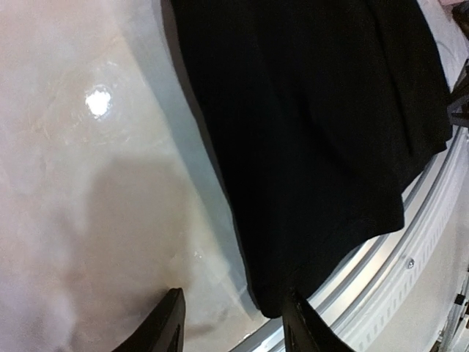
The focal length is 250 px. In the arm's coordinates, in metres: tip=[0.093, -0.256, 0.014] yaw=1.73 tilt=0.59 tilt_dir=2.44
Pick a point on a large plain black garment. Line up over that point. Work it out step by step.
Large plain black garment: at (321, 94)
Going straight down, the gripper lands at: (221, 288)
Error right in the picture ≈ 0.053 m
Error up in the picture ≈ 0.090 m
Picture right, in the arm's axes = (cos(yaw), sin(yaw)) = (cos(1.73), sin(1.73)) = (-0.159, 0.987)
Picture up, in the arm's axes = (-sin(yaw), cos(yaw)) = (-0.987, -0.159)
Move = error right × picture right + error up × picture up = 0.053 × (-0.159, 0.987) + 0.090 × (-0.987, -0.159) = (-0.097, 0.038) m
Goal = tip + move = (0.093, -0.256) + (-0.097, 0.038) = (-0.004, -0.218) m
Distance to move = √((-0.097)² + 0.038²) = 0.104 m
Lined up to begin with (within 0.02 m)? 0.104 ≥ 0.02, so no
